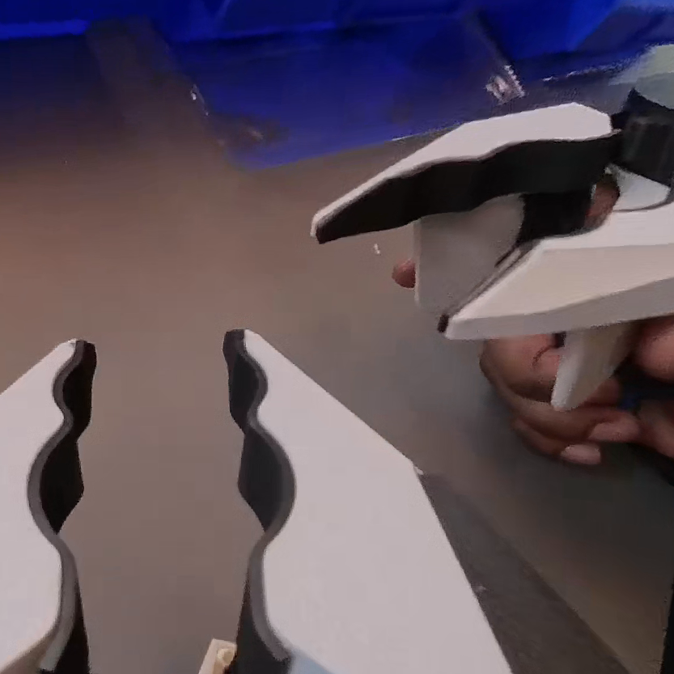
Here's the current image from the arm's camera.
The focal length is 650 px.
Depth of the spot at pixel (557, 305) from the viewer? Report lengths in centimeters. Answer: 16
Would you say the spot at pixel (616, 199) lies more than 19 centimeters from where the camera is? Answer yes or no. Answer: yes
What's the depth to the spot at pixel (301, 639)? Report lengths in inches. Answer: 3
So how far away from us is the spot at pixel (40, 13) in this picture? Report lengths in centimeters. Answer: 18
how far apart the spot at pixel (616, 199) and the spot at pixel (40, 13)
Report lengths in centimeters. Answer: 19
